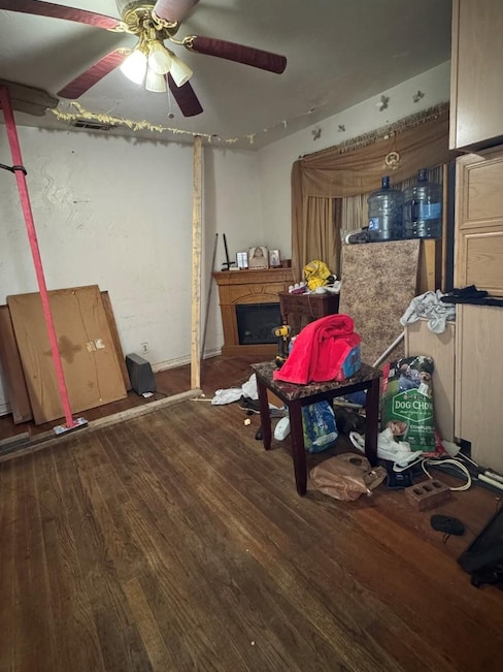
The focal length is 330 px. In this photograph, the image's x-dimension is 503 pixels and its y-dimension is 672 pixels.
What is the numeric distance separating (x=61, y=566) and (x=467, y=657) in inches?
63.8

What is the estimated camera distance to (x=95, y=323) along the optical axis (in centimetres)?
344

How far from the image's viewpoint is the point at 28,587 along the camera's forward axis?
1.53 m

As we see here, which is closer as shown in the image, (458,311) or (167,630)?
(167,630)

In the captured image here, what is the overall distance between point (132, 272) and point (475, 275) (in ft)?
10.6

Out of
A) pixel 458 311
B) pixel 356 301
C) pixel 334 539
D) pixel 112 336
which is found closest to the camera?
pixel 334 539

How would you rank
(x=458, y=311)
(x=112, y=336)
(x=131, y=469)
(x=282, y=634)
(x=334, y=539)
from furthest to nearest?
(x=112, y=336), (x=131, y=469), (x=458, y=311), (x=334, y=539), (x=282, y=634)

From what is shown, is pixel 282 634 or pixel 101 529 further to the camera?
pixel 101 529

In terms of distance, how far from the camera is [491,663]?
1.08 metres

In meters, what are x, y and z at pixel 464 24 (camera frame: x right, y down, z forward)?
(1.02, -1.49, 1.46)

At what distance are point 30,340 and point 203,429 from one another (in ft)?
6.04

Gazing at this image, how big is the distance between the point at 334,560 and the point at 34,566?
1.35m

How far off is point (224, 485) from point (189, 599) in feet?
2.06

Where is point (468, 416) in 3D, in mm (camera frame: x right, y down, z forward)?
(1252, 453, 1908)

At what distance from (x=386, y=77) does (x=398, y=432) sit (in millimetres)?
2641

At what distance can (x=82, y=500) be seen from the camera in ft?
6.66

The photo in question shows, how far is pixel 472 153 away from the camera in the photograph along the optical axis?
166 cm

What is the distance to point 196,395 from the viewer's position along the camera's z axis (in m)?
3.22

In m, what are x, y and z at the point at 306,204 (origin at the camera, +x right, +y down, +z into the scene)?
(0.61, -1.44, 3.55)

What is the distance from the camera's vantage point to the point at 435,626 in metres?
1.20

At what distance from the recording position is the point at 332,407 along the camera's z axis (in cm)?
244

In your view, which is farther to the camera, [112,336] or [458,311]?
[112,336]

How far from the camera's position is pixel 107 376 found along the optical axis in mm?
3403
